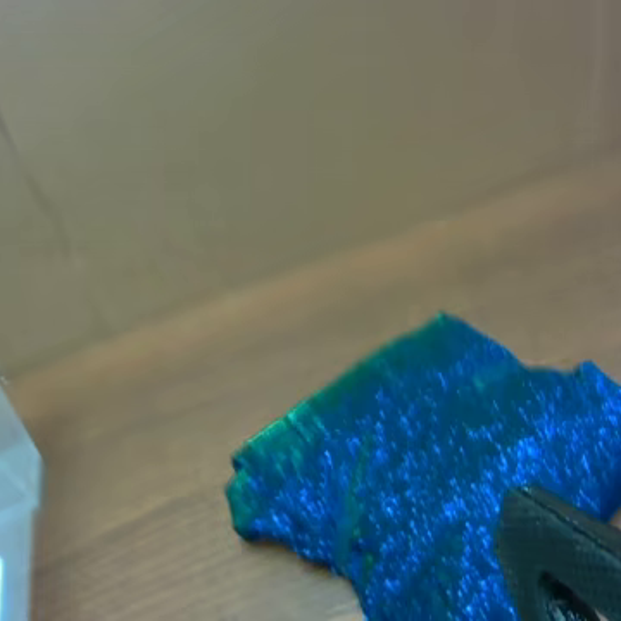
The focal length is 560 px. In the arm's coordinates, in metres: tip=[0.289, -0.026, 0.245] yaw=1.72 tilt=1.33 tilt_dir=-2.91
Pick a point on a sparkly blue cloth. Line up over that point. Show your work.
Sparkly blue cloth: pixel (373, 480)
Going straight down, the gripper lands: below the picture
Error right in the picture ~ 0.017 m
Error up in the picture ~ 0.150 m
Picture right, in the arm's axes = (cos(yaw), sin(yaw)) = (cos(1.72), sin(1.72)) = (-0.149, 0.989)
Picture up, in the arm's axes = (-sin(yaw), cos(yaw)) = (-0.989, -0.149)
Move = error right * picture right + error up * picture up = 0.017 * (-0.149, 0.989) + 0.150 * (-0.989, -0.149) = (-0.151, -0.006) m
Goal = tip + move = (0.289, -0.026) + (-0.151, -0.006) = (0.138, -0.032) m
Distance to move = sqrt((-0.151)**2 + (-0.006)**2) = 0.151 m
Lined up already (within 0.02 m)? 0.151 >= 0.02, so no
